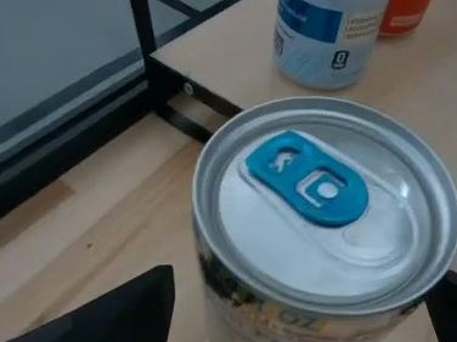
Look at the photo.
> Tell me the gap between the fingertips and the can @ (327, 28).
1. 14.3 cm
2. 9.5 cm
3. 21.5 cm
1
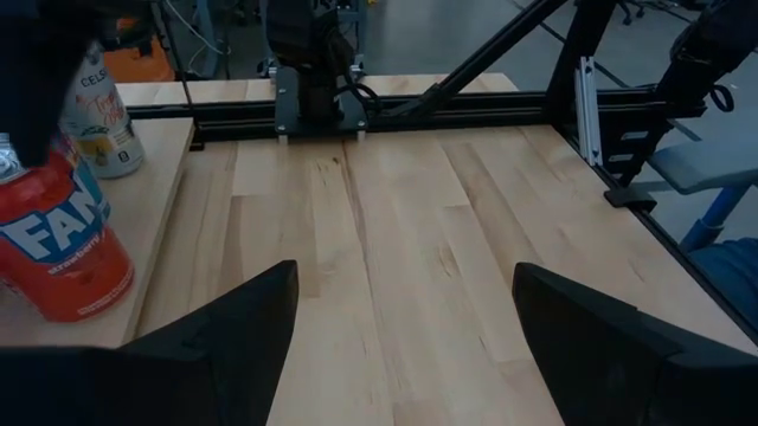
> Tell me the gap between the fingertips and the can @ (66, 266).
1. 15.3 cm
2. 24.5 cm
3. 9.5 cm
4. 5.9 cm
2
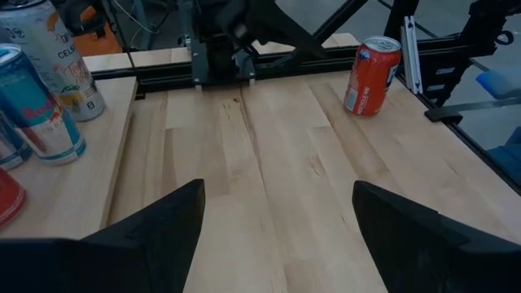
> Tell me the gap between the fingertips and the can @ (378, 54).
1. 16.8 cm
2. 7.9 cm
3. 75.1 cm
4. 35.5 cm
4
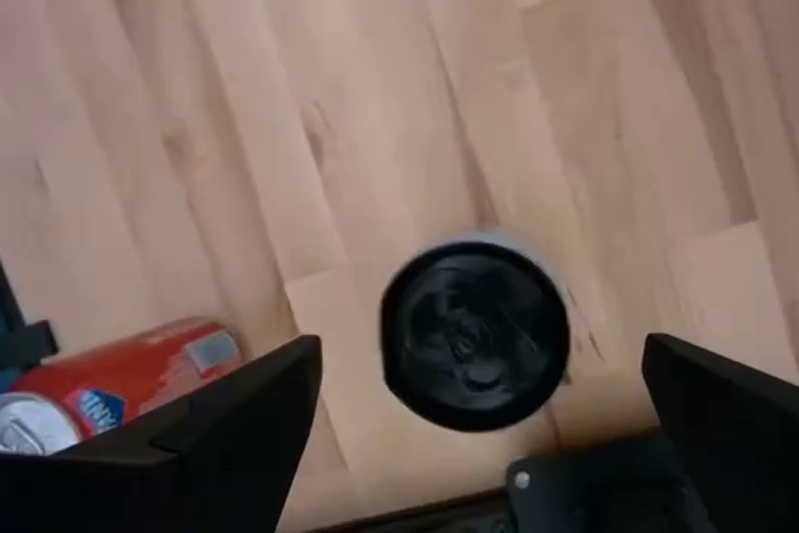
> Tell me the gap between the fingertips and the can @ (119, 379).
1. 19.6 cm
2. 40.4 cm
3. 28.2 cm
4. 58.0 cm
1
